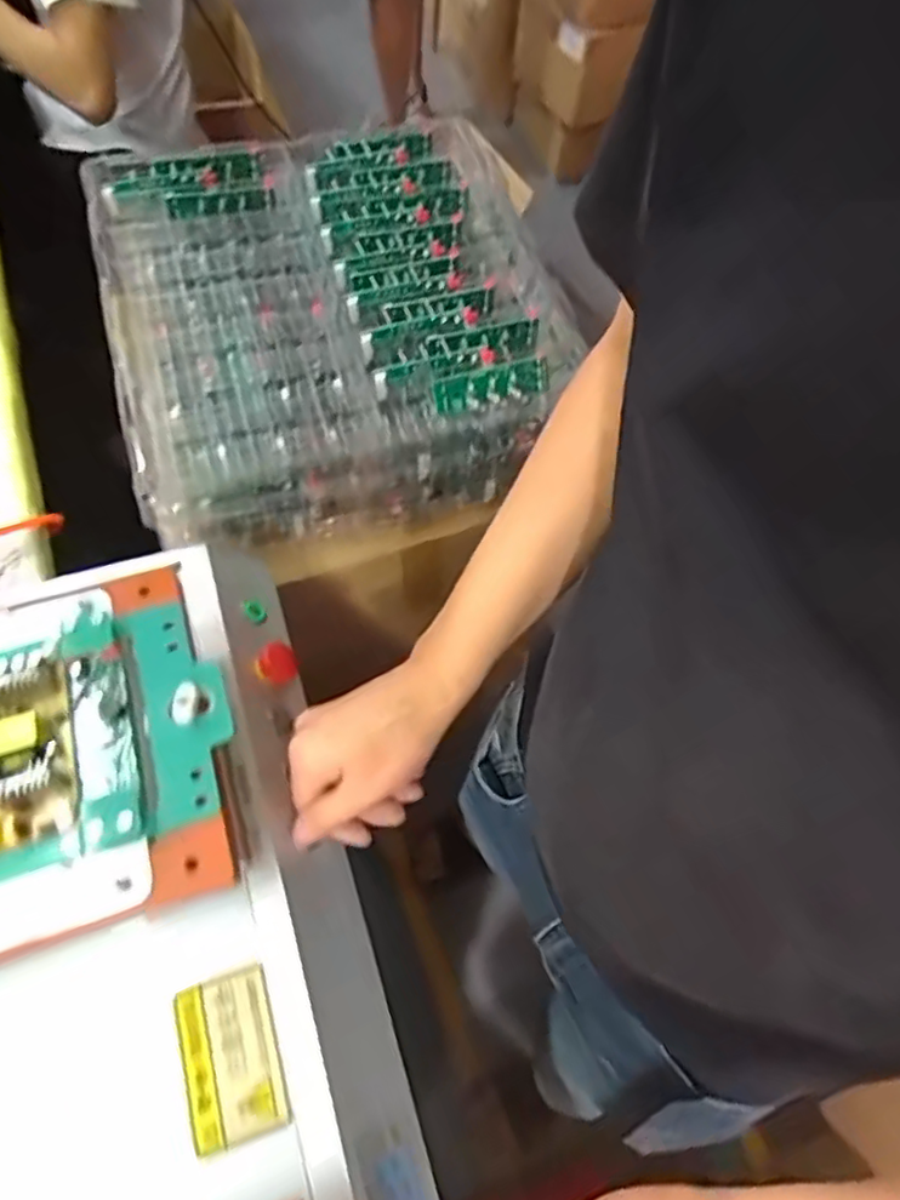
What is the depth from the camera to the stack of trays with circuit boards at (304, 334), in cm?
70.0
